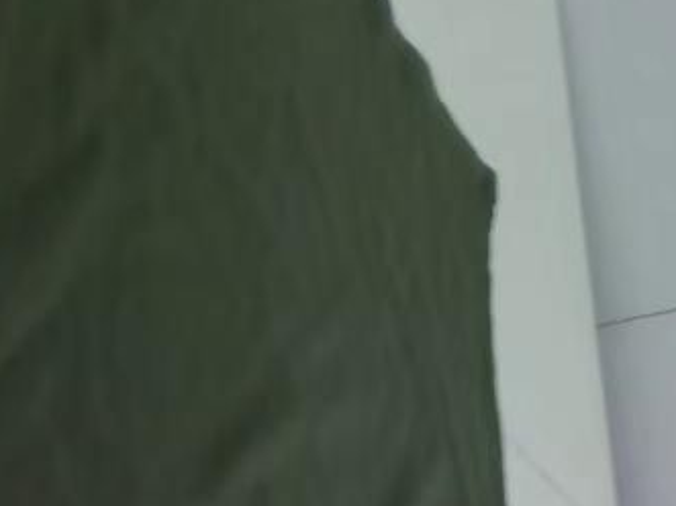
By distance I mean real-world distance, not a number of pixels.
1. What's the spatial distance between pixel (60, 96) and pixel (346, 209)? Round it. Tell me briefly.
Best guess: 8 in.
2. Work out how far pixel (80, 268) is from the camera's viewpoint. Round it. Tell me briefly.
13 in, roughly.
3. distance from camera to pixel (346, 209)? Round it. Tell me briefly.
It's 20 in away.
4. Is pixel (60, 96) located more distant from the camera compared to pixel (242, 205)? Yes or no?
no
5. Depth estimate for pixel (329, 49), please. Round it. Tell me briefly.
I'd say 21 in.
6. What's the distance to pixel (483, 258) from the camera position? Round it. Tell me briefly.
It's about 27 in away.
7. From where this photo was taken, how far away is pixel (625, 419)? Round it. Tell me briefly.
Depth: 35 in.
